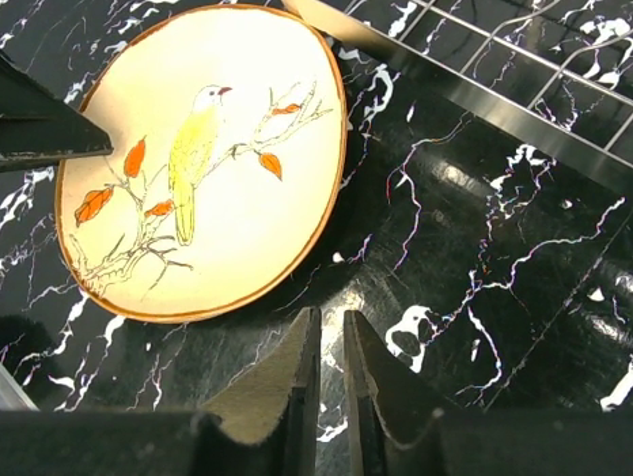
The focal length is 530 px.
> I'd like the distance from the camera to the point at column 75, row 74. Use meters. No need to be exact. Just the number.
0.42
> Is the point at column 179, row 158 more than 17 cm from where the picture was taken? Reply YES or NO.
YES
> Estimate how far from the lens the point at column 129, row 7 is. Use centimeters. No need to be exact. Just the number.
42
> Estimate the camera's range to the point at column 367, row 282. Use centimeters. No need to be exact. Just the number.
30
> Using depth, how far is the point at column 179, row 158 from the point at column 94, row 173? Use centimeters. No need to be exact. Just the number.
6
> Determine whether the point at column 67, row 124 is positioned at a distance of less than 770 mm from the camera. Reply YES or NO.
YES
